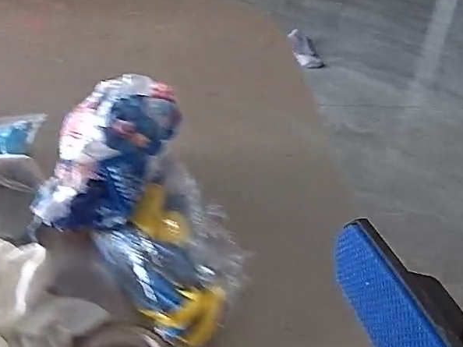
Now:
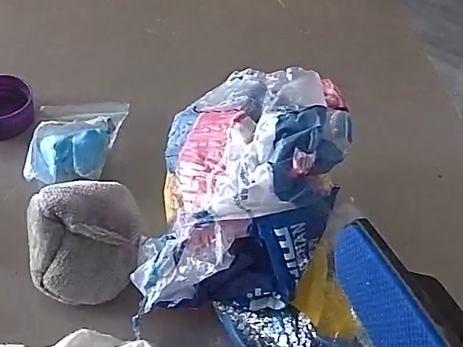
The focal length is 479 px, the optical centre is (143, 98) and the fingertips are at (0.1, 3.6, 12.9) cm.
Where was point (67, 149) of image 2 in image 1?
out of view
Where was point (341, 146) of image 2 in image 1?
[159, 120]
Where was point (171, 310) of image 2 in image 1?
[58, 229]
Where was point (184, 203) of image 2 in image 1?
[60, 159]
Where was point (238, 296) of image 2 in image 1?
[95, 215]
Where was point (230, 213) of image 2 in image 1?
[81, 159]
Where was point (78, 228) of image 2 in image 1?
[0, 181]
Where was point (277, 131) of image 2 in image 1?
[110, 110]
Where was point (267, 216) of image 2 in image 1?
[104, 159]
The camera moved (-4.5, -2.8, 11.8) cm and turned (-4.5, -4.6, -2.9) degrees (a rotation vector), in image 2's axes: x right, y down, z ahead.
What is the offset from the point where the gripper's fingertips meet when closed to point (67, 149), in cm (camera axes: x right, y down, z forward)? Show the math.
In image 1: out of view, so can't triangulate
Depth by eye: about 25.1 cm
Right of the camera = (x - centre x) * depth / focal length = (67 - 143) * 25.1 / 479 = -4.0 cm
Down from the camera = (y - centre y) * depth / focal length = (149 - 98) * 25.1 / 479 = 2.7 cm
From the fingertips = (right, down, depth) - fingertips = (-4.0, 2.7, 25.1) - (0.1, 3.6, 12.9) = (-4.1, -0.9, 12.2) cm
Would the fingertips close on that exact spot? no
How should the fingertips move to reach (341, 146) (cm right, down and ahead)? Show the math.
In image 1: (159, 120)
Lens distortion: too large to triangulate
Depth by eye: about 17.5 cm
Right of the camera: about 7.8 cm
Down from the camera: about 1.9 cm
From the fingertips = (right, down, depth) - fingertips = (7.8, 1.9, 17.5) - (0.1, 3.6, 12.9) = (7.7, -1.7, 4.6) cm
Would the fingertips close on that exact spot? no
